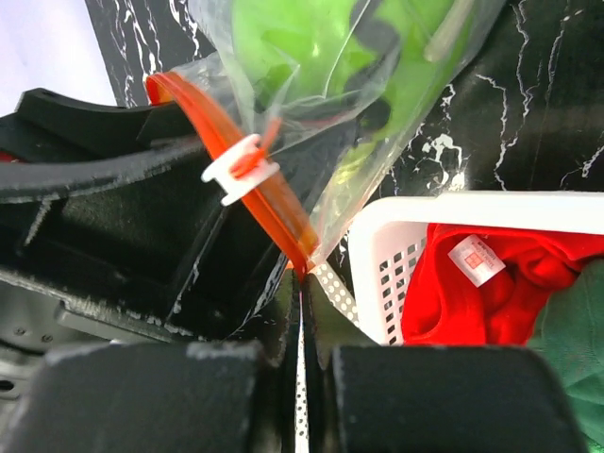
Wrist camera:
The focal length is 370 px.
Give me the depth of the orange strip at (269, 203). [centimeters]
The depth is 11.2 centimeters.
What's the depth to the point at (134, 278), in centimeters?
Somewhere near 10.6 centimeters.
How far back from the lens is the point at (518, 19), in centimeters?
The point at (518, 19) sits about 21.7 centimeters away.
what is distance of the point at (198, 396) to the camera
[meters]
It's 0.032 meters away.
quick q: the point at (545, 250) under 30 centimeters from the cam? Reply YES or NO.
YES
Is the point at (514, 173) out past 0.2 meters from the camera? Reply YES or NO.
YES
